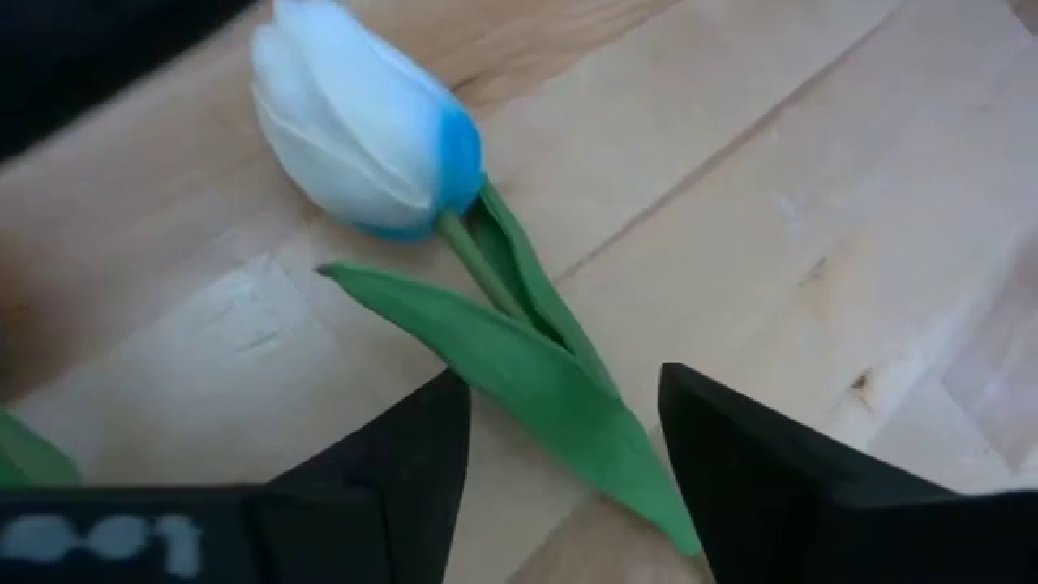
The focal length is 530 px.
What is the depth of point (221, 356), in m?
0.105
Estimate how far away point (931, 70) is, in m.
0.188
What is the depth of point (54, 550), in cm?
3.5
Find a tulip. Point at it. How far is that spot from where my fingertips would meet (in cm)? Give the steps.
Where the fingertips would meet: at (571, 389), depth: about 11.0 cm
Tulip: at (365, 138), depth: about 8.7 cm
Ahead = object depth - fingertip depth = 8.7 - 11.0 = -2.3 cm
Right of the fingertips: about -3.6 cm
Down from the fingertips: about -4.6 cm
Distance = sqrt(ahead^2 + right^2 + down^2) = sqrt((-2.3)^2 + (-3.6)^2 + (-4.6)^2) = 6.3 cm
